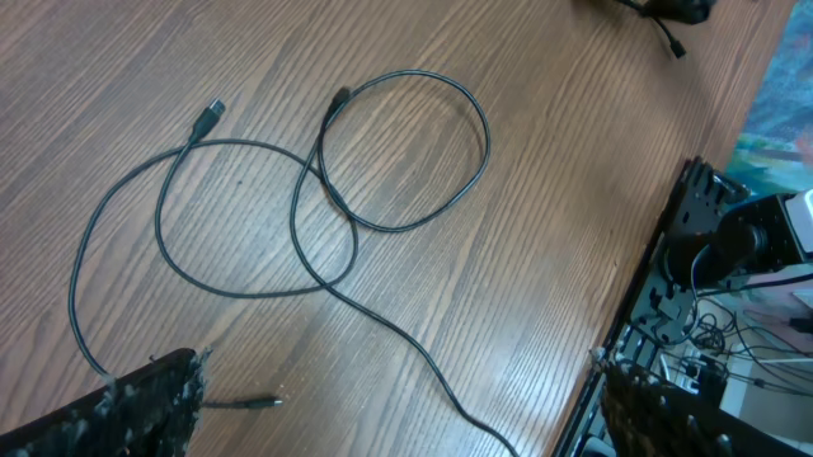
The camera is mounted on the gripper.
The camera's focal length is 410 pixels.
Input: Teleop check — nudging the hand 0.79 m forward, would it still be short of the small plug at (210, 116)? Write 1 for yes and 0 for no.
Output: 0
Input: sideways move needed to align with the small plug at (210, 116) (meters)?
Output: left: 0.195
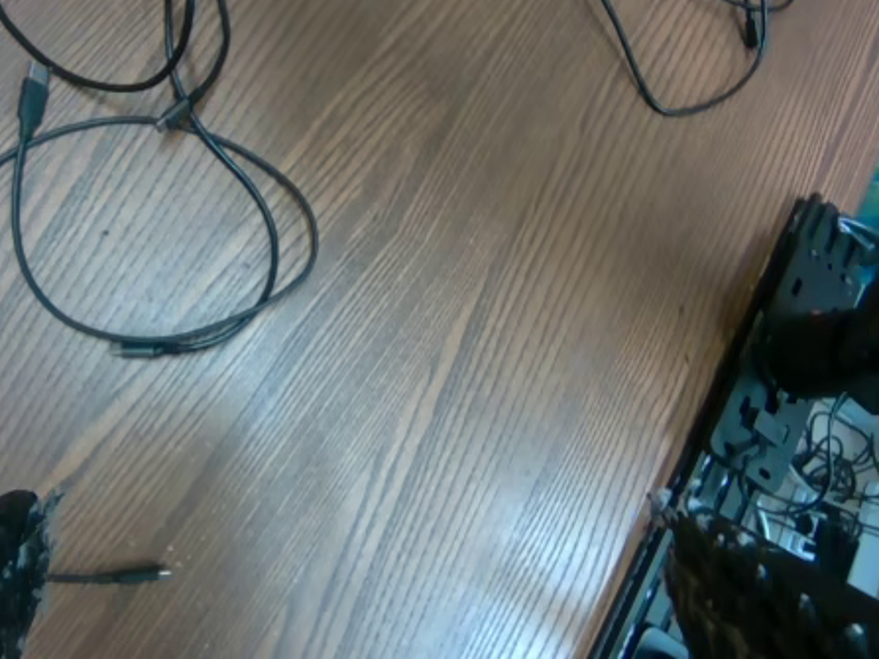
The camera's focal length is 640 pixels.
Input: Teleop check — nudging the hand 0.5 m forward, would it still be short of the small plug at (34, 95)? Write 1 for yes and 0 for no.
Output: 0
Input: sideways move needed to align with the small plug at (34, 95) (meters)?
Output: left: 0.212
